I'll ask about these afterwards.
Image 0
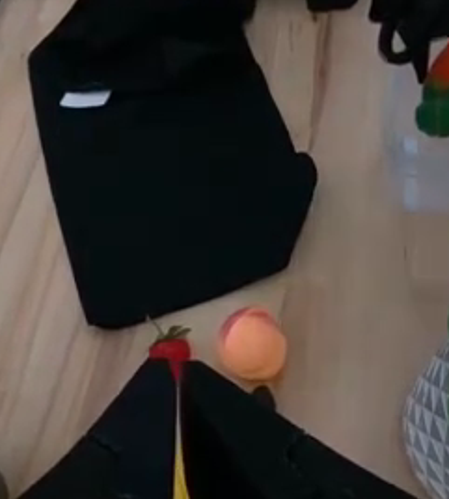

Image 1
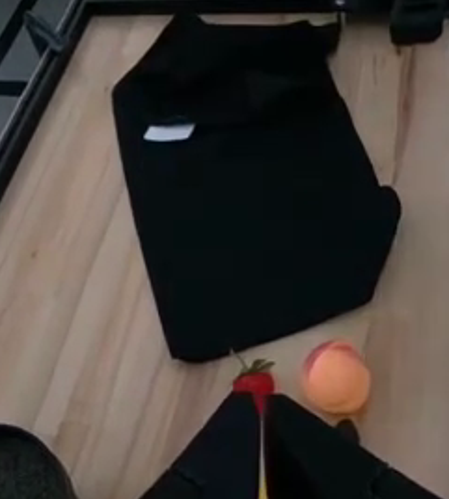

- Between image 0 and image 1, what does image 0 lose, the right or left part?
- Left.
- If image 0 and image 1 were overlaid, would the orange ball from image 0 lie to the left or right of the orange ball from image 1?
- Left.
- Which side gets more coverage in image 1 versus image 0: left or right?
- Left.
